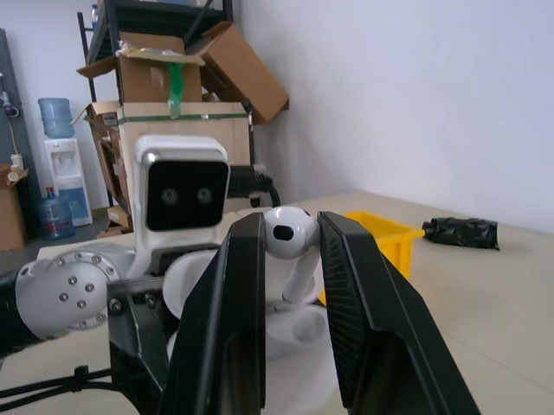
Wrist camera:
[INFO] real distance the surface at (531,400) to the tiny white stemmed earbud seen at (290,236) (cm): 31.2
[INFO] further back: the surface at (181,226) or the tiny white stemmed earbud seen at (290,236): surface at (181,226)
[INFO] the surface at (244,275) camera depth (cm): 6.6
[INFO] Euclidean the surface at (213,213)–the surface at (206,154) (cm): 3.4
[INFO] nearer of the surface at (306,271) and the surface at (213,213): surface at (306,271)
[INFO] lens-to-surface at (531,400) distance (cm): 27.5
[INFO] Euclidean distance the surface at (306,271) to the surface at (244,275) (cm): 4.3
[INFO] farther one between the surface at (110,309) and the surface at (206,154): surface at (206,154)
